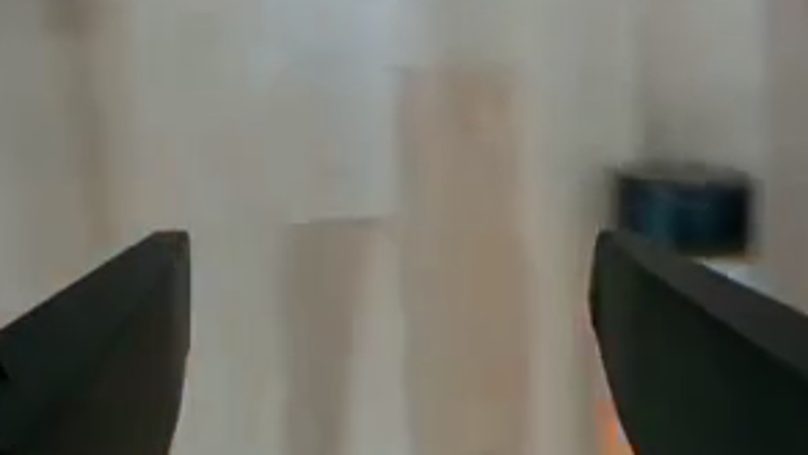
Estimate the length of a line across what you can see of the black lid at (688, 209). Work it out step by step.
True size ≈ 4.0 cm
Opposite edges: (616, 209), (751, 209)
Apparent size = 751 - 616 = 135 px
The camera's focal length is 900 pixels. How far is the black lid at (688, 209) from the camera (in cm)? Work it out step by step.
Distance = focal length × true size / apparent size = 900 × 4.0 / 135 = 26.7 cm
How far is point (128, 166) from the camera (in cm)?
29.1
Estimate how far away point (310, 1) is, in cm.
29.4
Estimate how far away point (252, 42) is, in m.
0.293
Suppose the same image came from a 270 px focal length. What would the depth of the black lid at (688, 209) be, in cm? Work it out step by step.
Distance = focal length × true size / apparent size = 270 × 4.0 / 135 = 8.0 cm
